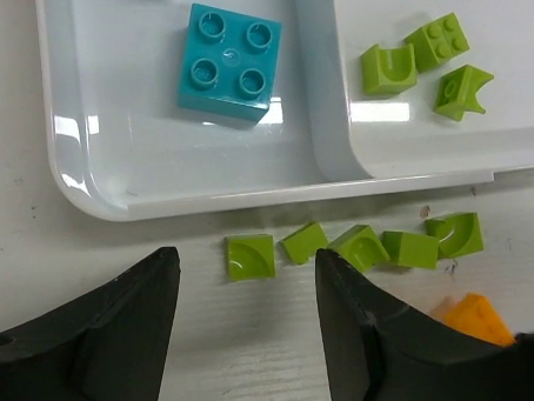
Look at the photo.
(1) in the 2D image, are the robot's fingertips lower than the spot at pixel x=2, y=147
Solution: yes
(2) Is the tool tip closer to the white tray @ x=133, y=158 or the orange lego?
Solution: white tray
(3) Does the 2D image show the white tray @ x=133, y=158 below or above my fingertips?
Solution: above
